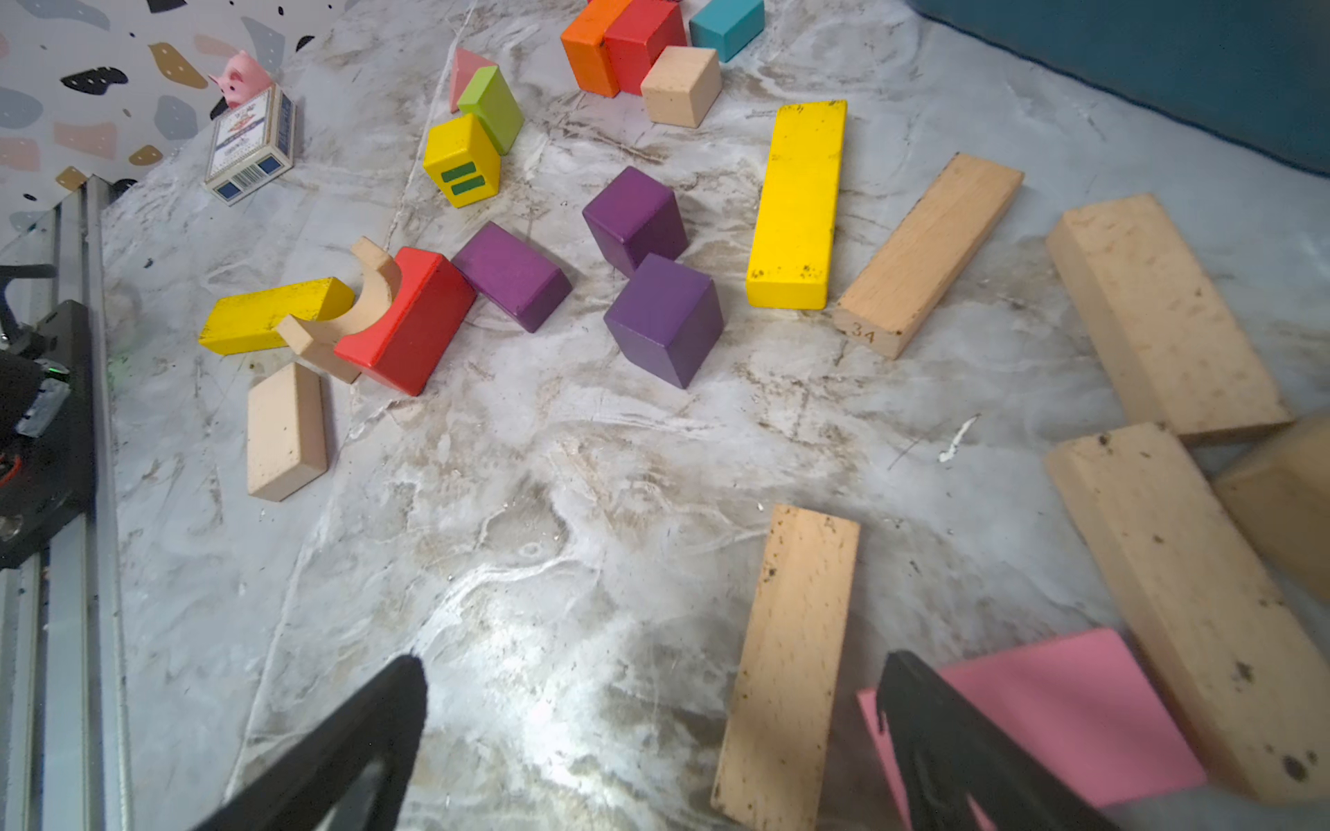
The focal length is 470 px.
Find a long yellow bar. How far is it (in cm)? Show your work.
Position in the image: (794, 209)
Edge pixels: (761, 199), (836, 208)
Size in the image = √((836 - 761)² + (208 - 199)²) = 76 px
Real size ≈ 2.9 cm
Depth = focal length × real size / size in the image = 470 × 2.9 / 76 = 17.9 cm
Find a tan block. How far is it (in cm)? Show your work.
Position in the image: (791, 649)
Edge pixels: (740, 662), (837, 678)
Size in the image = √((837 - 740)² + (678 - 662)²) = 98 px
Real size ≈ 2.5 cm
Depth = focal length × real size / size in the image = 470 × 2.5 / 98 = 12.0 cm
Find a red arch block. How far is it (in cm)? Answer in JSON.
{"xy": [410, 323], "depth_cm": 20.7}
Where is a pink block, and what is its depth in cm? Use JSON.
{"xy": [1051, 711], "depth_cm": 10.5}
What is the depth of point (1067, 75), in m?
0.185
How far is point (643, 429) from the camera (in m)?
0.179
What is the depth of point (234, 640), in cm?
19.5
